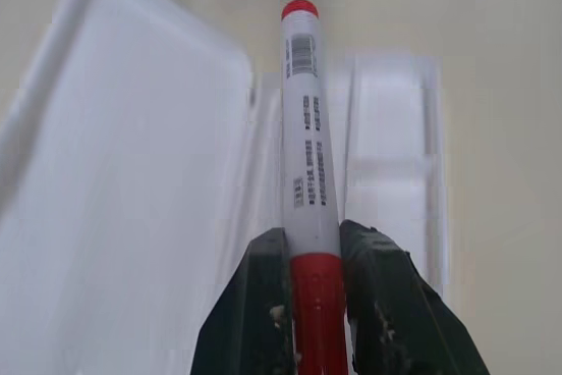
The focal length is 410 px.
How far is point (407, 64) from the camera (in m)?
0.21
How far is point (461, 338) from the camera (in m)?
0.06
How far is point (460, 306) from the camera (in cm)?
15.3
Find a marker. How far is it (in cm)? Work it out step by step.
Position in the image: (311, 215)
Endpoints: (283, 211), (336, 207)
Apparent size = √((336 − 283)² + (211 − 207)²) = 53 px
Real size ≈ 1.3 cm
Depth = focal length × real size ÷ apparent size = 410 × 1.3 ÷ 53 = 10.1 cm
